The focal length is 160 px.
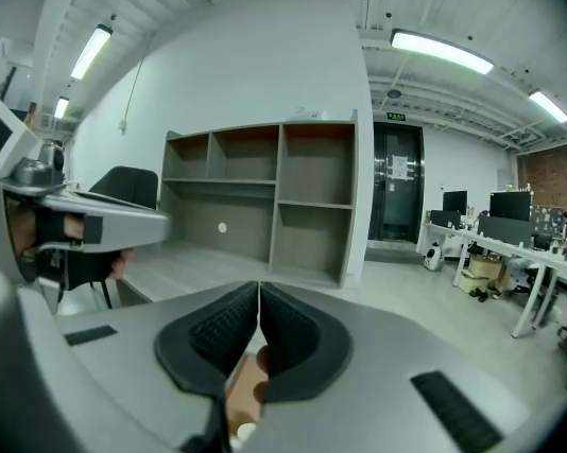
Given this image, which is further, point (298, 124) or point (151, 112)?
point (151, 112)

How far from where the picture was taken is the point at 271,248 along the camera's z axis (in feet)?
1.876

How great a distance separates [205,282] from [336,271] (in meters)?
0.491

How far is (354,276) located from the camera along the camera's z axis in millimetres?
626

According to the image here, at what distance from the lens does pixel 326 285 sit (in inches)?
21.46

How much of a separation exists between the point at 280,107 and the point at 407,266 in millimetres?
3121

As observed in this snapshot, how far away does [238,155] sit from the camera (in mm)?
672

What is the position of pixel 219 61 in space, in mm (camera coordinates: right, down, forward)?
(-354, -967, 599)

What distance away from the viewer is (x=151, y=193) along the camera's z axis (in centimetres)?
71.8

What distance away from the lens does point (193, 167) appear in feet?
2.399

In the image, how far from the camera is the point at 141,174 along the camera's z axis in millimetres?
614

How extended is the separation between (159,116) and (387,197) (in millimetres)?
3643

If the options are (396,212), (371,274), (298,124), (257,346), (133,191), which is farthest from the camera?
(396,212)

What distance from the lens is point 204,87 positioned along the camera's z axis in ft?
2.136

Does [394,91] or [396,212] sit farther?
[396,212]

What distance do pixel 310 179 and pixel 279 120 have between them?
29.6 centimetres

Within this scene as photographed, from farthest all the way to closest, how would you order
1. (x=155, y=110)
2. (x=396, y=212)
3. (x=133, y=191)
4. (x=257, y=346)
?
(x=396, y=212) > (x=155, y=110) > (x=133, y=191) > (x=257, y=346)

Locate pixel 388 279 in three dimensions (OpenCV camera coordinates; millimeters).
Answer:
(1500, 783, 2109)

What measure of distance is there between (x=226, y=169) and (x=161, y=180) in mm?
352

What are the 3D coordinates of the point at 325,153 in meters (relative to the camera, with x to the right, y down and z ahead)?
(0.171, -0.284, 0.586)

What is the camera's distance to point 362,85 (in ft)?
1.618

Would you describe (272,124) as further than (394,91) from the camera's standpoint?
No

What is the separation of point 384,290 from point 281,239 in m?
1.921
